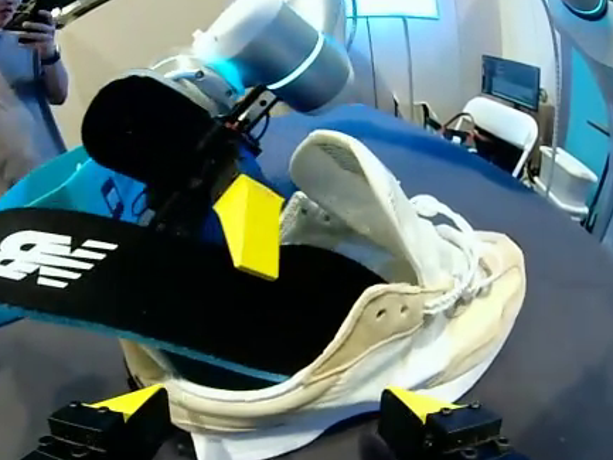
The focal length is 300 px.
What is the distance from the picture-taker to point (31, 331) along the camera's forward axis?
0.809 feet

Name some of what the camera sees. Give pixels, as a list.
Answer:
- tongue (344, 179)

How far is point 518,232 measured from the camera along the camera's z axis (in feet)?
1.034

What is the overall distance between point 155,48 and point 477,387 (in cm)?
253.0

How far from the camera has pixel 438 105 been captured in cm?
214.7

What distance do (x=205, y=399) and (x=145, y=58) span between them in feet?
8.168

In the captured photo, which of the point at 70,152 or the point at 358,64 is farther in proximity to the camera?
the point at 358,64

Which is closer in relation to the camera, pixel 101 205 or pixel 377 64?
pixel 101 205

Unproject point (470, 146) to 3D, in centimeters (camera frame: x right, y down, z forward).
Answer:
(68.2, -36.8, 108.3)

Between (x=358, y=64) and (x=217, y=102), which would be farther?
(x=358, y=64)

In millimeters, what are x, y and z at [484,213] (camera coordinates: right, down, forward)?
(242, -32, 356)

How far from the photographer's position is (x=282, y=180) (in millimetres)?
481

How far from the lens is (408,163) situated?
50.2cm

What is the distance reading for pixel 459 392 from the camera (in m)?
0.159

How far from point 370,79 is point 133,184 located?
202.6cm

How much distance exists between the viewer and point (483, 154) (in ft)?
3.558

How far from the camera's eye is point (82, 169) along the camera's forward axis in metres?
0.274

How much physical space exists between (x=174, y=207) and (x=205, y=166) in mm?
33
